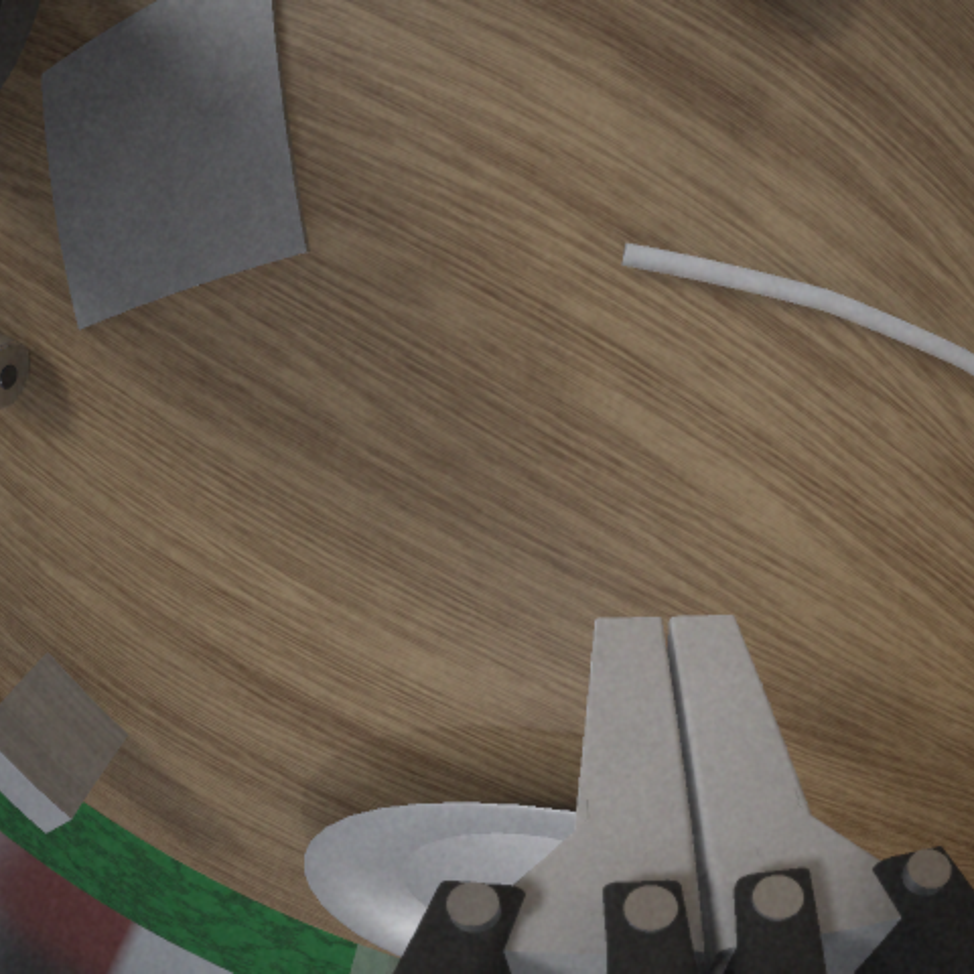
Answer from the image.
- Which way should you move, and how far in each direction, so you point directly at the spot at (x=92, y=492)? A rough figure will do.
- Left 0.16 meters, then up 0.00 meters
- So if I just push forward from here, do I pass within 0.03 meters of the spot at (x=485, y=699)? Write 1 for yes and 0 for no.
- 0
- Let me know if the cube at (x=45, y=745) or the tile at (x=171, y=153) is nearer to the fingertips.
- The tile
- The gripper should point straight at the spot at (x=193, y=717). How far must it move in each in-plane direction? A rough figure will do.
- Left 0.16 meters, then down 0.09 meters
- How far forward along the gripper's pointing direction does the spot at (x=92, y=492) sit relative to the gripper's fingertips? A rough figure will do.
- 0.06 meters
